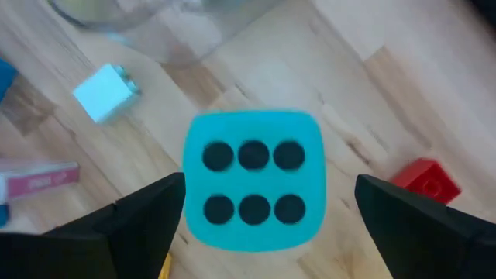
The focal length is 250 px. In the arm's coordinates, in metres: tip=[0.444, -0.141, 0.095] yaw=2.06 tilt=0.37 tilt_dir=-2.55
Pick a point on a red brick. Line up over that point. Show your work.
Red brick: pixel (424, 180)
Where the gripper would land: (270, 176)
Offset right in the image ≈ 0.120 m
Offset up in the image ≈ -0.011 m
Image right, in the arm's axes = (cos(yaw), sin(yaw)) = (cos(2.06), sin(2.06)) = (-0.470, 0.883)
Image up, in the arm's axes = (-sin(yaw), cos(yaw)) = (-0.883, -0.470)
Move = offset right * image right + offset up * image up = 0.120 * (-0.470, 0.883) + (-0.011) * (-0.883, -0.470) = (-0.047, 0.111) m
Target = tip + move = (0.444, -0.141) + (-0.047, 0.111) = (0.397, -0.030) m
Distance to move = sqrt((-0.047)^2 + 0.111^2) = 0.121 m
Lined up before moving (within 0.02 m)? 0.121 >= 0.02, so no
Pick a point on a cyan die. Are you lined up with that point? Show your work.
Cyan die: pixel (254, 180)
Where the gripper would land: (270, 176)
Offset right in the image ≈ -0.008 m
Offset up in the image ≈ -0.002 m
Image right, in the arm's axes = (cos(yaw), sin(yaw)) = (cos(2.06), sin(2.06)) = (-0.470, 0.883)
Image up, in the arm's axes = (-sin(yaw), cos(yaw)) = (-0.883, -0.470)
Move = offset right * image right + offset up * image up = -0.008 * (-0.470, 0.883) + (-0.002) * (-0.883, -0.470) = (0.006, -0.006) m
Target = tip + move = (0.444, -0.141) + (0.006, -0.006) = (0.450, -0.147) m
Distance to move = sqrt(0.006^2 + (-0.006)^2) = 0.008 m
Lined up (within 0.02 m)? 0.008 < 0.02, so yes
